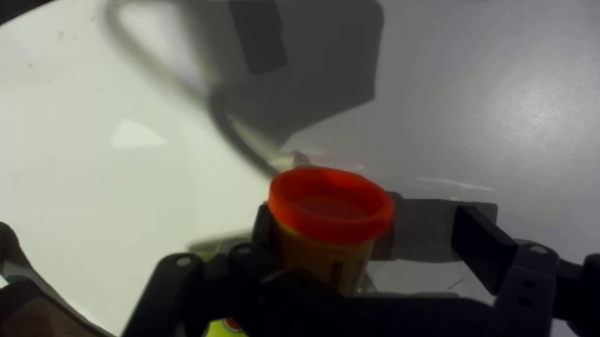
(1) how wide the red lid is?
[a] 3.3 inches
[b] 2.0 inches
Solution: [b]
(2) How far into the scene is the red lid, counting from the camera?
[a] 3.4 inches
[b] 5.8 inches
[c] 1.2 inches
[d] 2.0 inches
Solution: [b]
